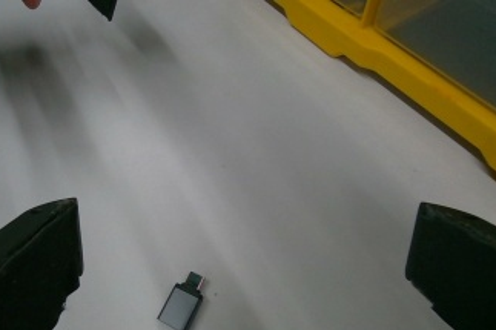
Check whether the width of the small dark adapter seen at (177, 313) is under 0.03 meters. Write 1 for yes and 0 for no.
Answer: 1
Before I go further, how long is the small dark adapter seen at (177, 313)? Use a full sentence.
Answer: Judging from the image, the small dark adapter seen at (177, 313) is about 0.025 meters long.
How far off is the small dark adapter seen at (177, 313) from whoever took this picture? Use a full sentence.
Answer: Along the camera's viewing axis, the small dark adapter seen at (177, 313) is 0.152 meters out.
